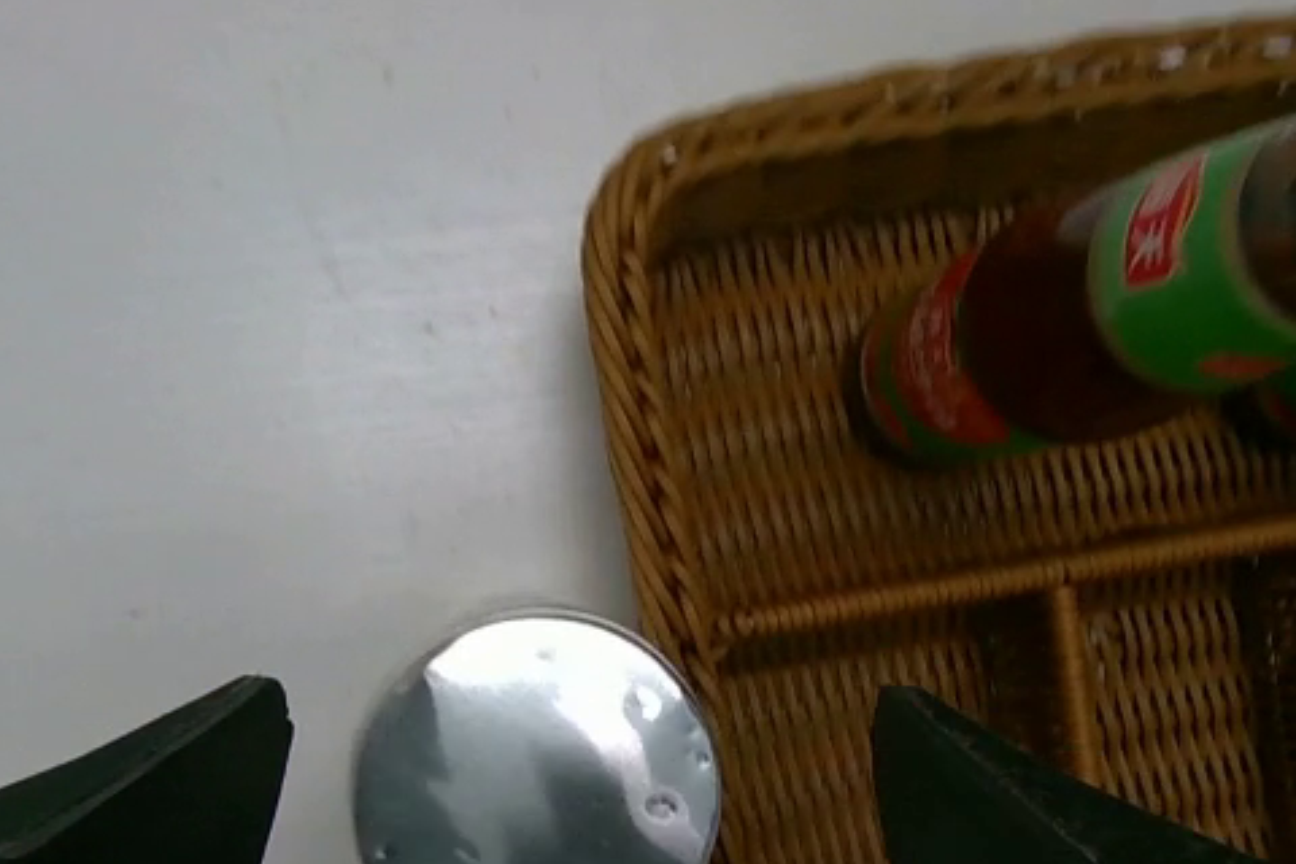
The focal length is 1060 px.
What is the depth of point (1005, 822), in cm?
9.8
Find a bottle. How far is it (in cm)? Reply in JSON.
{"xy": [1289, 238], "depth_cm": 14.6}
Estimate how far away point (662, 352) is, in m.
0.306
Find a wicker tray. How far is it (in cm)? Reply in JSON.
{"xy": [1167, 606], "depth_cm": 32.3}
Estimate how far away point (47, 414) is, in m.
0.297
